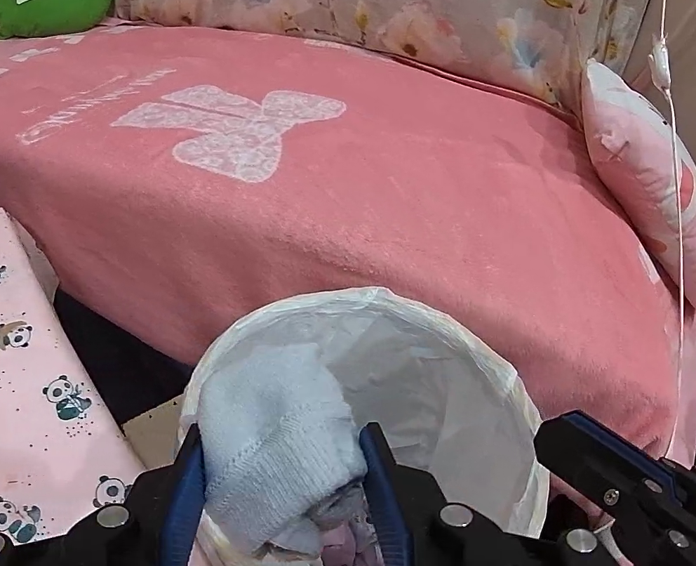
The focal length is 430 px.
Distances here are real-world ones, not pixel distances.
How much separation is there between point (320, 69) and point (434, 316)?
53.1 centimetres

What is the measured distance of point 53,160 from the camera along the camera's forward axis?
0.367 meters

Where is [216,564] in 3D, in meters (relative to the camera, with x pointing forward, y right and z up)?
(0.176, -0.062, -0.141)

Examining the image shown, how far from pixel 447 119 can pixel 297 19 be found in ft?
1.605

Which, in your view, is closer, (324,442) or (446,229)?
(324,442)

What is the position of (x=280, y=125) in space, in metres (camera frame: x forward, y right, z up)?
(0.476, -0.073, 0.185)

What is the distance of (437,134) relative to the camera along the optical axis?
55.1 centimetres

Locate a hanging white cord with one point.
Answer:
[677,215]

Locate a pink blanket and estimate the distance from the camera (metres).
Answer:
(312,201), 0.371 metres

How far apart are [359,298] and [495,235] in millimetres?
166

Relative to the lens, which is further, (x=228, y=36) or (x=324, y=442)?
(x=228, y=36)

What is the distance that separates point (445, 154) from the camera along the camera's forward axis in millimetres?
509

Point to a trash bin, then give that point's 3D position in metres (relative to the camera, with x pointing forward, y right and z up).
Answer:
(502,377), at (0.307, 0.118, -0.068)

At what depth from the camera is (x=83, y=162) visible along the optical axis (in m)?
0.364

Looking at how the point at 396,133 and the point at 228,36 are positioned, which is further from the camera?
the point at 228,36

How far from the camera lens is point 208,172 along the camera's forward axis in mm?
370

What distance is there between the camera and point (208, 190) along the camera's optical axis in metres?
0.358

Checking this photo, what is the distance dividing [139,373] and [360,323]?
34.3 centimetres

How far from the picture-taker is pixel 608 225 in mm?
499

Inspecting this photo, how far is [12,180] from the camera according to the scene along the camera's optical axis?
0.396m

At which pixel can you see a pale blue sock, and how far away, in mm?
[277,454], 91 mm
